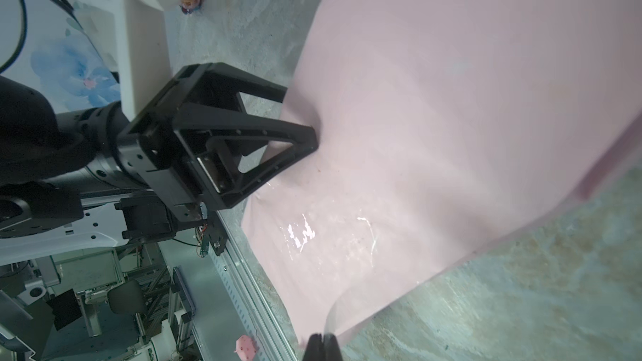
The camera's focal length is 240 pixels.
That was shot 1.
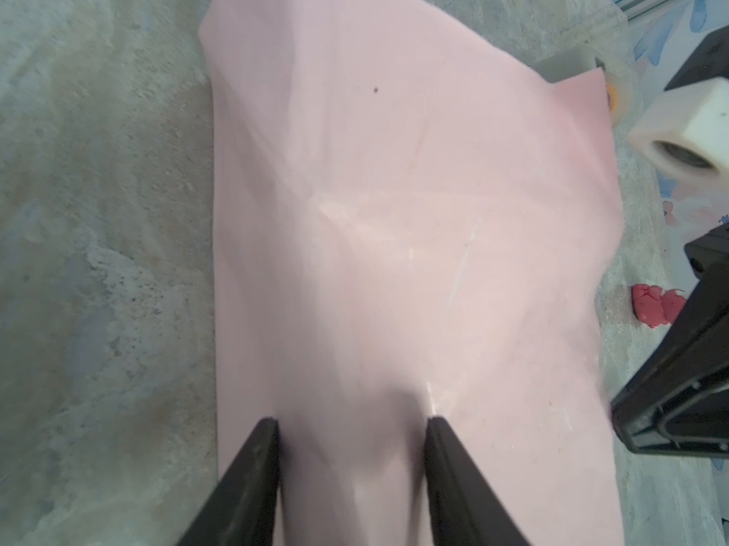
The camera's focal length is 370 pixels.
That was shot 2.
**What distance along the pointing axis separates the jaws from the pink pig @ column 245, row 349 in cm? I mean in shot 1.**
about 23.2 centimeters

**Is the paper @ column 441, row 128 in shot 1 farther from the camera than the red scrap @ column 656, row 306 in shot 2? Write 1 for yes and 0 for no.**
0

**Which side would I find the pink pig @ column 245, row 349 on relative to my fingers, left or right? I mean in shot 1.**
left

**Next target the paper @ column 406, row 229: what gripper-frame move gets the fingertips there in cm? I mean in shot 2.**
right: 1.3 centimeters, then up: 4.6 centimeters, then forward: 1.9 centimeters

